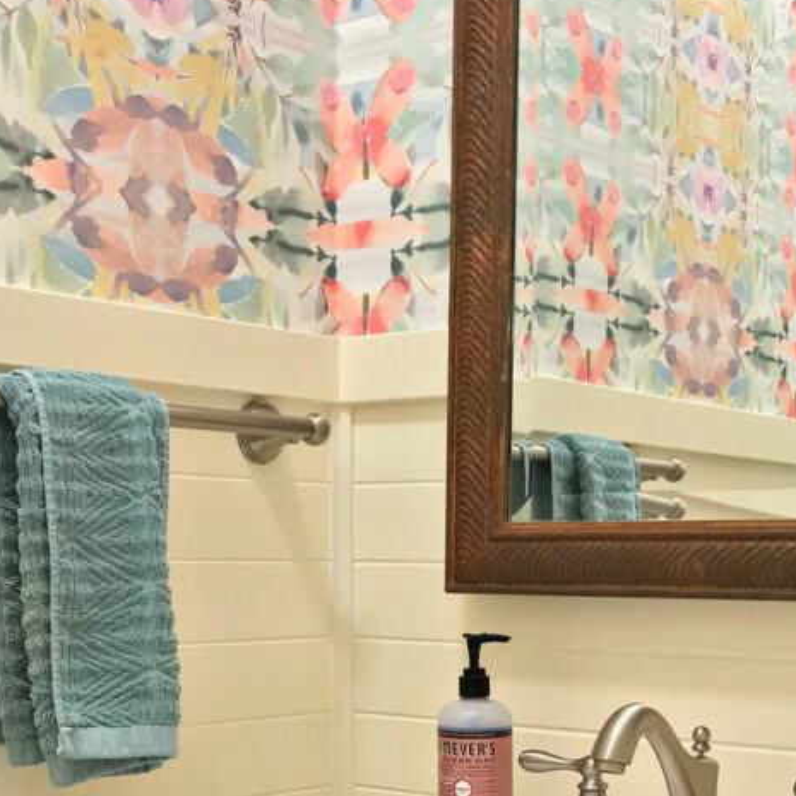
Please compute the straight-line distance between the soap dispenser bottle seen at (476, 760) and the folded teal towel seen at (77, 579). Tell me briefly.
Close to 0.42 meters.
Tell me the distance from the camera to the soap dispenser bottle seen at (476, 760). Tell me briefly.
Its depth is about 2.22 meters.
